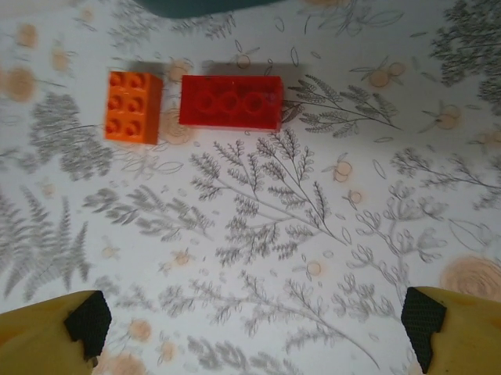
Query: Which thirds line could the orange brick at (132,107) reach without crossing the centre of the frame: right or left?
Result: left
Query: Turning the picture a quarter turn clockwise, is the red brick at (232,101) then above or below the orange brick at (132,107)?
Result: below
